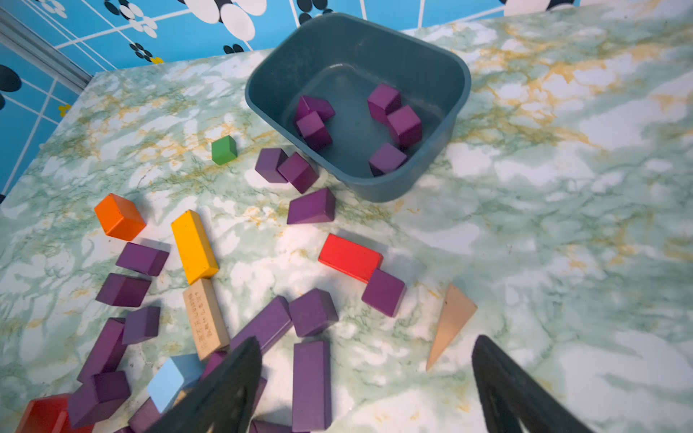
To keep a tool well away from the purple brick near column 314, row 311, on which side of the tan block near column 210, row 334 should it wait, left or right in the image?
(A) left
(B) right
Answer: (A) left
Numbering them 1 and 2 from the left in this photo, which gets number 1, the tan block near column 210, row 334 or the purple brick near column 314, row 311?
(A) the tan block
(B) the purple brick
Answer: (A) the tan block
